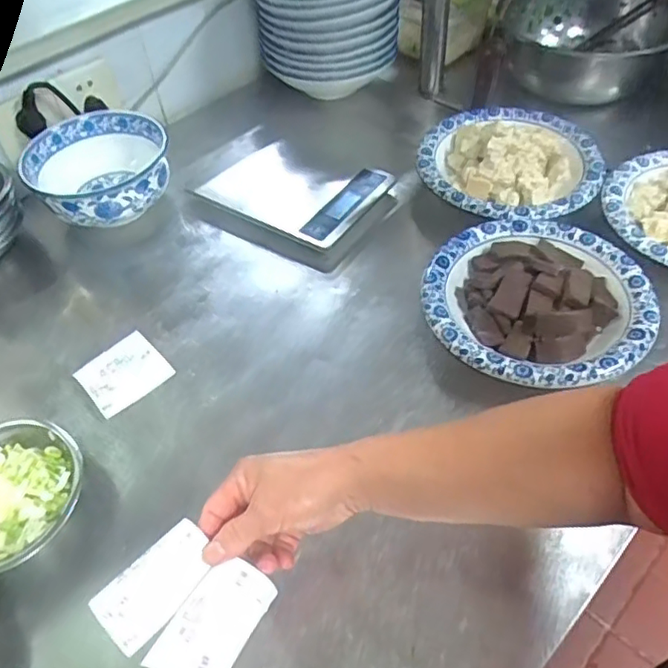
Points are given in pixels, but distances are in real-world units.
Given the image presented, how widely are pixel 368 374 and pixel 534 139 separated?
0.381 meters

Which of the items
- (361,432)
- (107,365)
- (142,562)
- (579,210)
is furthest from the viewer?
(579,210)

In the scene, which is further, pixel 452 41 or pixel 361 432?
pixel 452 41

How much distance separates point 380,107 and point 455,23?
21.4cm

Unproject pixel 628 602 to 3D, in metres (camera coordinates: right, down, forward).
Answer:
(0.546, 0.496, 1.099)

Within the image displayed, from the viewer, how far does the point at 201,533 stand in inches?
15.69

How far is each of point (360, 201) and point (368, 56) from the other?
0.308m

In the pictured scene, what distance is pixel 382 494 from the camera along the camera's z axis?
38.7 cm

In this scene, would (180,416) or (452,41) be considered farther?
(452,41)

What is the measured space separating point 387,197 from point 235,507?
46.7 centimetres

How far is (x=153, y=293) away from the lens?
0.676 metres

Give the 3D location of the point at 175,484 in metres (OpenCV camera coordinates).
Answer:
(-0.138, 0.132, 0.520)

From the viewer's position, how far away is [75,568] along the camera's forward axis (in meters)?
0.487

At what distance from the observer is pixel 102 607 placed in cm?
36.8

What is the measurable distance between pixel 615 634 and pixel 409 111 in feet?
3.276

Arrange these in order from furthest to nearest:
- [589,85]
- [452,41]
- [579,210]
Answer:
1. [452,41]
2. [589,85]
3. [579,210]

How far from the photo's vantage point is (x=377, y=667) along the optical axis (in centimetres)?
41.2

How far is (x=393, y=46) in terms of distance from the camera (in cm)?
86.5

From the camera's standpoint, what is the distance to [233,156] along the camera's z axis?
3.074 feet

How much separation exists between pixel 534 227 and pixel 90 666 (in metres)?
0.573

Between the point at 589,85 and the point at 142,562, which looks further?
the point at 589,85

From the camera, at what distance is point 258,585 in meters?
0.387

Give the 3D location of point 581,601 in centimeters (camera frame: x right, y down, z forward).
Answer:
(18.3, 19.8, 44.0)
